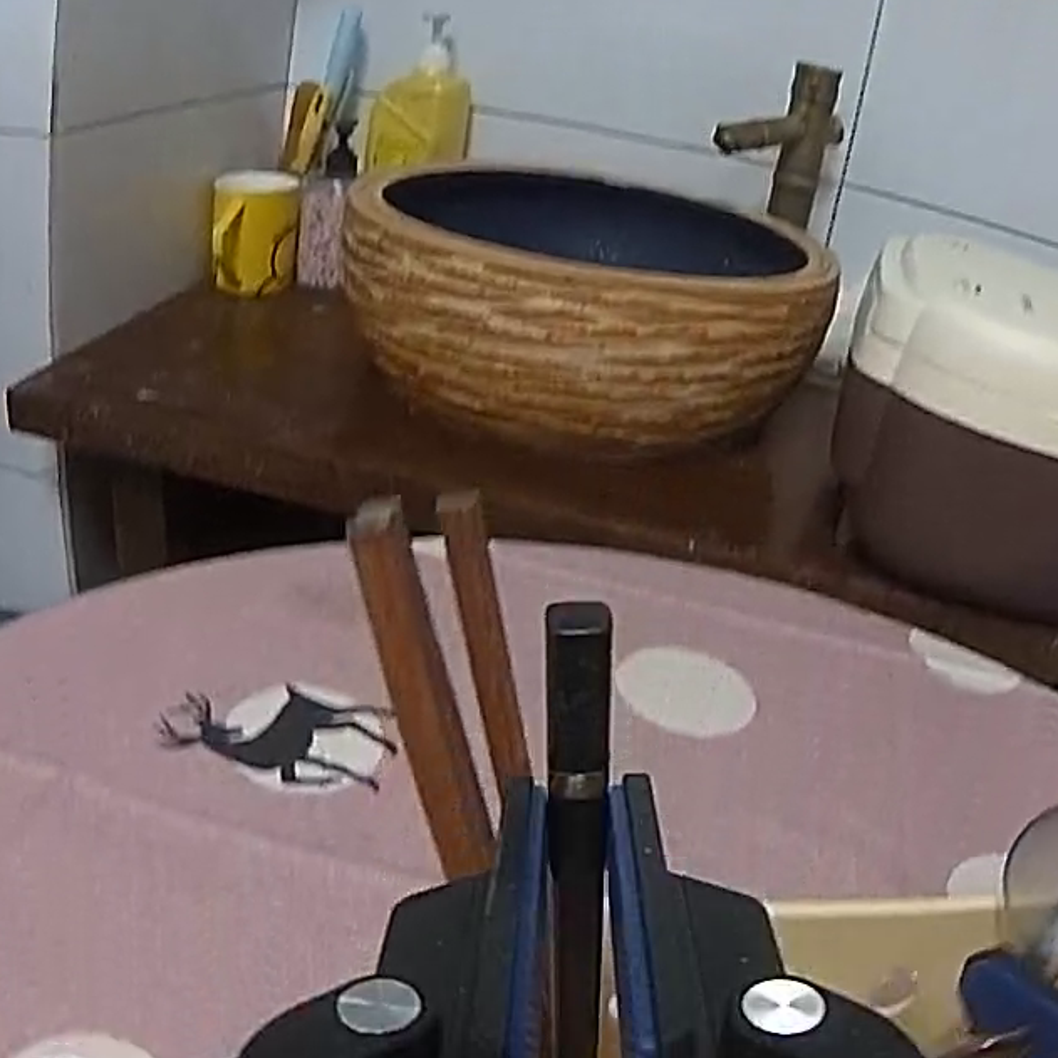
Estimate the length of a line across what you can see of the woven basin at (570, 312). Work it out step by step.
Physical size ≈ 33.2 cm
Edge pixels: (343, 269), (812, 357)
Size in pixels = √((812 − 343)² + (357 − 269)²) = 477 px
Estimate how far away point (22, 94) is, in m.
0.64
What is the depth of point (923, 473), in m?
0.58
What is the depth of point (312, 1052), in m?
0.07
